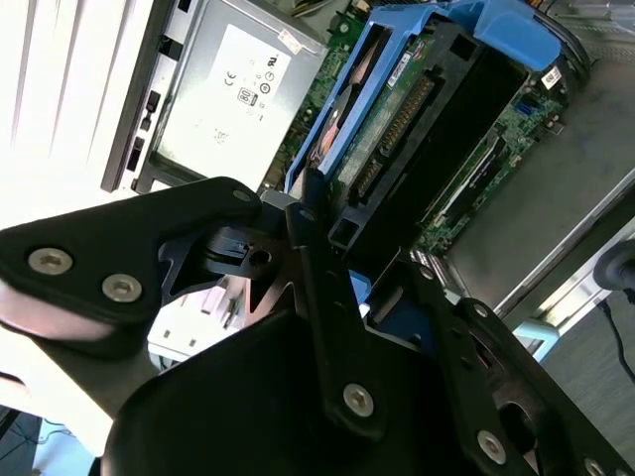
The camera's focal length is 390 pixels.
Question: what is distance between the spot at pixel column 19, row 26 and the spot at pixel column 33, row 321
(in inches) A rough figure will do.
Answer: 18 inches

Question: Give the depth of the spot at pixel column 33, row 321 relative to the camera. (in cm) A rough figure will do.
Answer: 6 centimetres

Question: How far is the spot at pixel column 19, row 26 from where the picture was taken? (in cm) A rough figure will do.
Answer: 37 centimetres

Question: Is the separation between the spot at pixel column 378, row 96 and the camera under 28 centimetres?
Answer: yes

